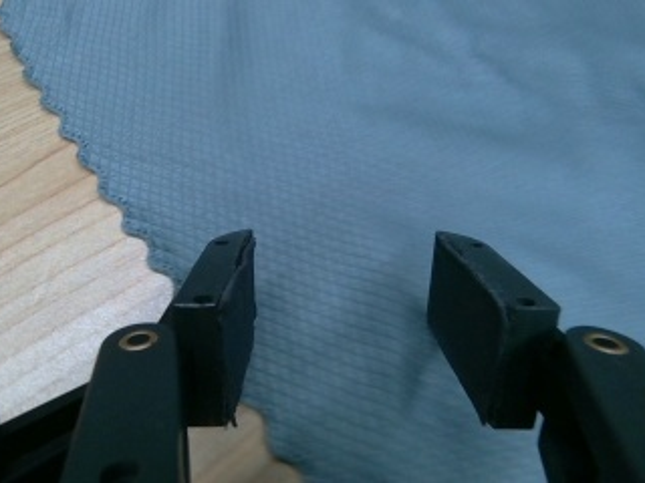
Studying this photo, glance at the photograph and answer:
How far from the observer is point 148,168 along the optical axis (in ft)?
0.417

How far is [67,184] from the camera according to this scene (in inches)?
4.80

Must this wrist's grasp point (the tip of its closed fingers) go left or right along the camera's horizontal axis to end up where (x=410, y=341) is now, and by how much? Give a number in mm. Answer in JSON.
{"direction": "right", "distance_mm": 18}

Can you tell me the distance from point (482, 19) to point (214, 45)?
0.104 m

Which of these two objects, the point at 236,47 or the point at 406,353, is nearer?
the point at 406,353

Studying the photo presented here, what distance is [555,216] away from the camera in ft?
0.437

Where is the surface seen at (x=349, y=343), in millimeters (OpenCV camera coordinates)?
(7, 25, 110)

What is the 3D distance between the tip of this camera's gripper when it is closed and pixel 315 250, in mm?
10

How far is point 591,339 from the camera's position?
67 mm

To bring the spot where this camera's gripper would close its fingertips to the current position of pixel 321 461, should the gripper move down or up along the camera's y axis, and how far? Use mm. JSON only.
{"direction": "down", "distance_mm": 41}

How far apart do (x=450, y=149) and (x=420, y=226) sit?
0.100 feet

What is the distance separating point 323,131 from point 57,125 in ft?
0.272

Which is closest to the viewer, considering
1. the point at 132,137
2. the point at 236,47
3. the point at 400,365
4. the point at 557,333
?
the point at 557,333

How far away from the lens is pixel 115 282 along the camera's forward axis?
0.362 feet

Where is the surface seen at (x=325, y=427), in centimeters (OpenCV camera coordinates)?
(0.1, 4.3, 10.0)

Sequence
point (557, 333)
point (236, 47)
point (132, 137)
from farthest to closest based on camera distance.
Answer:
1. point (236, 47)
2. point (132, 137)
3. point (557, 333)

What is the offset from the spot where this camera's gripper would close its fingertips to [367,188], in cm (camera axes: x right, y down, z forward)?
(1.0, -2.4, 1.8)

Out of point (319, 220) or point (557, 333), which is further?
point (319, 220)

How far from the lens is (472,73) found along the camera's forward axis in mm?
157

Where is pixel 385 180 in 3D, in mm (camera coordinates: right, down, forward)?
(19, -19, 133)

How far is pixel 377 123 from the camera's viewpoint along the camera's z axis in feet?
0.469

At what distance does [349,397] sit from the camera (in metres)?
0.104

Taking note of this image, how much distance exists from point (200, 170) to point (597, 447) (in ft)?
0.367

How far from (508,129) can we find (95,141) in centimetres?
13.1

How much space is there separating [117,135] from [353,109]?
0.075 m

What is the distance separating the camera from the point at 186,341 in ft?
0.225
